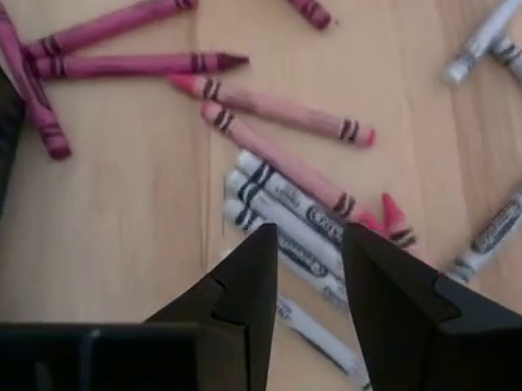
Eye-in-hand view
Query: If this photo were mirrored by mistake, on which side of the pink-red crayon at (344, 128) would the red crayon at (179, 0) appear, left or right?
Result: right
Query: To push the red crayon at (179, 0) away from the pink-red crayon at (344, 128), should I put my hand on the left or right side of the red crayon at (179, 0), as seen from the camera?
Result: right
